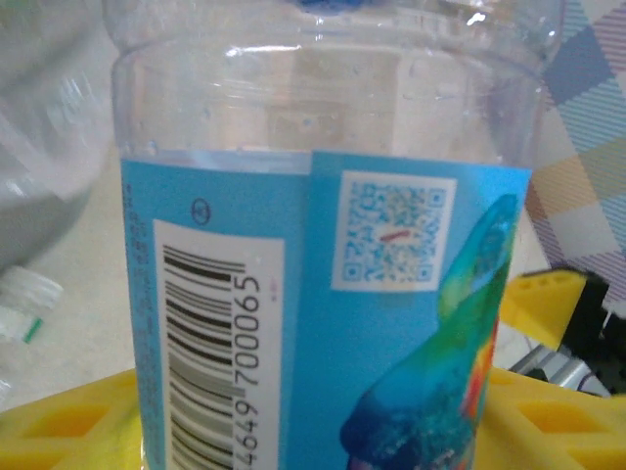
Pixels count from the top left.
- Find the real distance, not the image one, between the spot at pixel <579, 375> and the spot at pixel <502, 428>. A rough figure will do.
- 0.72 m
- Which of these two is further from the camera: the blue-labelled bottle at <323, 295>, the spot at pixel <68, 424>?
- The spot at pixel <68, 424>
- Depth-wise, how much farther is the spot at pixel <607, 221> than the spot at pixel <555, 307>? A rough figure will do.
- 0.37 m
